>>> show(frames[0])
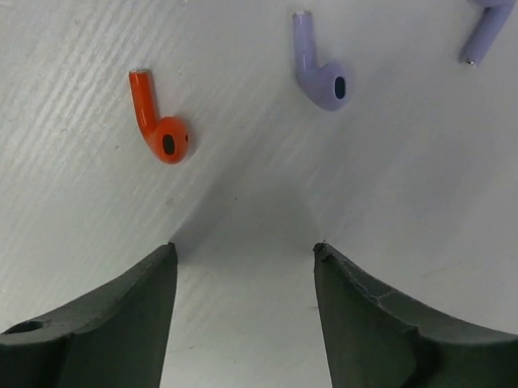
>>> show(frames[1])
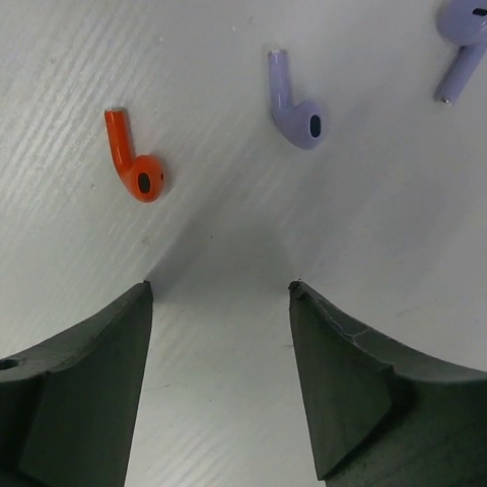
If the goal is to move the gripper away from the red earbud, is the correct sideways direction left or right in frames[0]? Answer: Right
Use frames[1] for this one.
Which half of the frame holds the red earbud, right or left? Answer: Left
